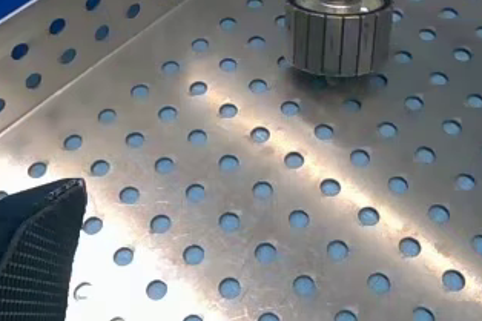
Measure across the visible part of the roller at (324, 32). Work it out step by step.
Real span ≈ 3.6 cm
Edges: (287, 32), (390, 32)
Span in the image = 390 - 287 = 103 px
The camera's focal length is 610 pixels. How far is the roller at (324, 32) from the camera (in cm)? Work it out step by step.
Depth = focal length × real span / span in the image = 610 × 3.6 / 103 = 21.3 cm
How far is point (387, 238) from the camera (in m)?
0.195
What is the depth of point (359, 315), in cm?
18.2
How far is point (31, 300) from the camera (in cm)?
7.6
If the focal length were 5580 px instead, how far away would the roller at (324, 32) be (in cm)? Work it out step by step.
Depth = focal length × real span / span in the image = 5580 × 3.6 / 103 = 195.0 cm
